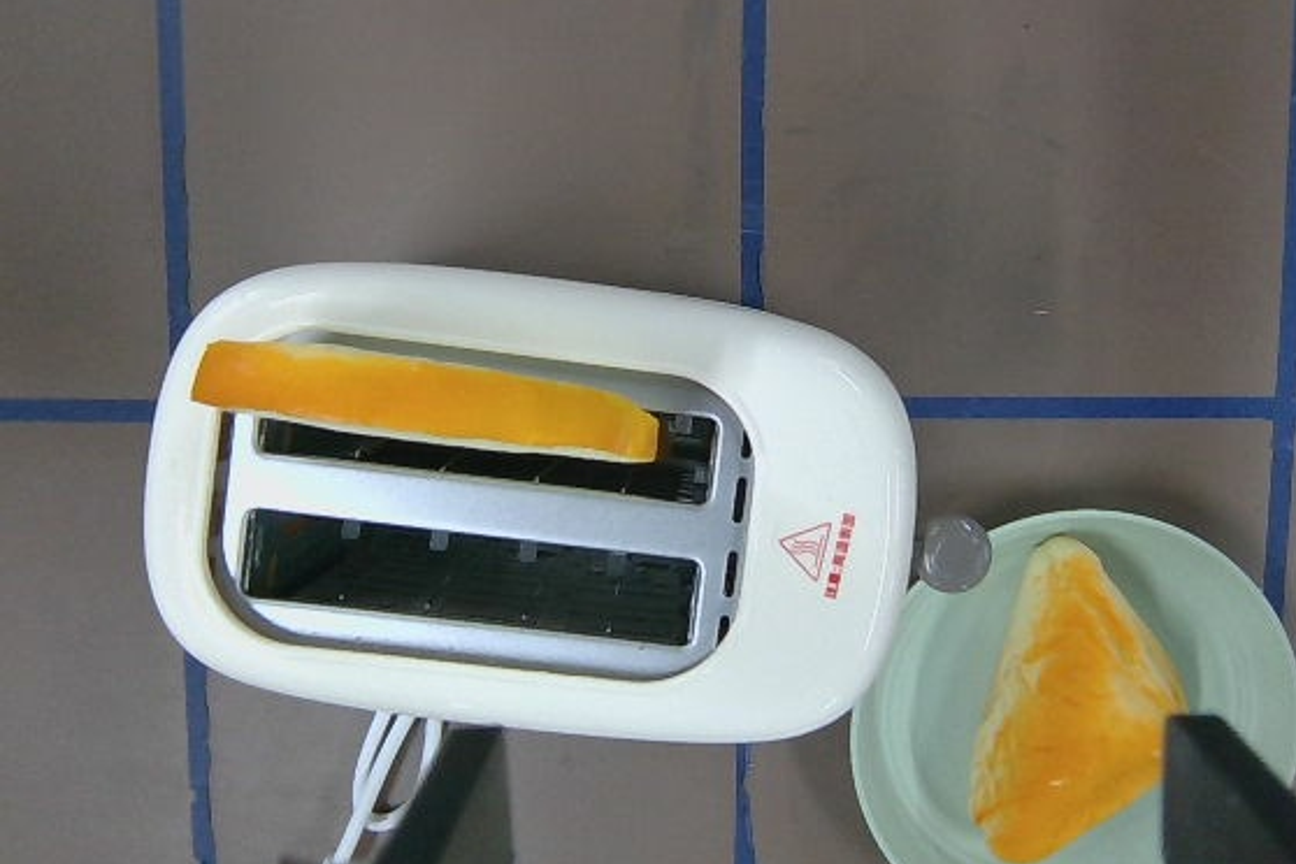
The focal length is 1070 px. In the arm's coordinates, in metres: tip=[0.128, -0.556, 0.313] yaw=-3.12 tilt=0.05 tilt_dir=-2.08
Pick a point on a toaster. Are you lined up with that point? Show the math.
Toaster: at (704, 591)
Where the gripper would land: (778, 533)
Offset right in the picture ≈ -0.021 m
Offset up in the picture ≈ -0.017 m
Picture right, in the arm's axes = (cos(yaw), sin(yaw)) = (cos(-3.12), sin(-3.12)) = (-1.000, -0.022)
Picture up, in the arm's axes = (-sin(yaw), cos(yaw)) = (0.022, -1.000)
Move = offset right · picture right + offset up · picture up = -0.021 · (-1.000, -0.022) + (-0.017) · (0.022, -1.000) = (0.021, 0.017) m
Target = tip + move = (0.128, -0.556) + (0.021, 0.017) = (0.149, -0.539) m
Length of the move = √(0.021² + 0.017²) = 0.027 m
Lined up (within 0.02 m)? 0.027 ≥ 0.02, so no
